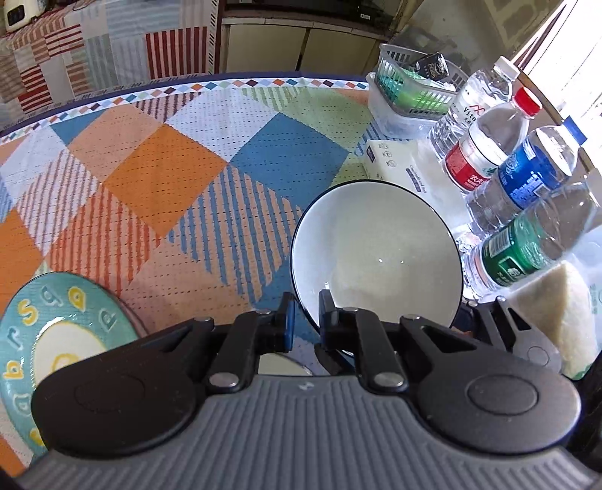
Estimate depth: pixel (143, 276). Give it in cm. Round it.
About 25cm.
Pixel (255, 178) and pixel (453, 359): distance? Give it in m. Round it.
Just about 0.30m.
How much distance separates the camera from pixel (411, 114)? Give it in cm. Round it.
That's 36cm.
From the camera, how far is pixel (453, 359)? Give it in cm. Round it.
About 6cm from the camera.
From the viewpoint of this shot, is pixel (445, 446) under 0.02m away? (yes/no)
no
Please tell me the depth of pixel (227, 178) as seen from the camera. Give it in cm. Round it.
Roughly 32cm from the viewpoint.
